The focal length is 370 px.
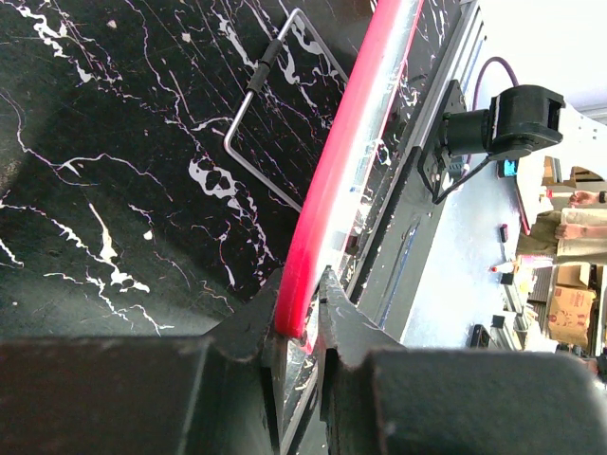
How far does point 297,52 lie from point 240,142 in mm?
110

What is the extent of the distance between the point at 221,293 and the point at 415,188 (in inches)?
13.02

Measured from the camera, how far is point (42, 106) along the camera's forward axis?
0.190 m

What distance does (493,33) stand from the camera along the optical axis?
2.405 feet

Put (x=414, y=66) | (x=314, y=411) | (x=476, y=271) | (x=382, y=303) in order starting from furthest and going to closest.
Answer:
(x=476, y=271), (x=414, y=66), (x=382, y=303), (x=314, y=411)

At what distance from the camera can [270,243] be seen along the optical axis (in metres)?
0.315

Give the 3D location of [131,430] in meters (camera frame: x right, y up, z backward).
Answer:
(-0.014, -0.016, -0.030)

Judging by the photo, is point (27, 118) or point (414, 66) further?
point (414, 66)

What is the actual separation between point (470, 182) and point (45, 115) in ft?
2.162

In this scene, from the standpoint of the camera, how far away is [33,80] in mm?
187

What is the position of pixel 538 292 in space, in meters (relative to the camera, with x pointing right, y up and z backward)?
(2.207, -0.581, -3.464)

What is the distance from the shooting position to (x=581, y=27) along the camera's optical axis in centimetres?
66.8

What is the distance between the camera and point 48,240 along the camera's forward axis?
0.194m

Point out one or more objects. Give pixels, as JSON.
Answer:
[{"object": "wire stand", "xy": [243, 107]}]

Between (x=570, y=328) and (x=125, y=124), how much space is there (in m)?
3.842

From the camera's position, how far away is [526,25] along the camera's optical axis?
27.46 inches

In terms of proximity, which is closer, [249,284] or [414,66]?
[249,284]

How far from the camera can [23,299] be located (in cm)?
18.6
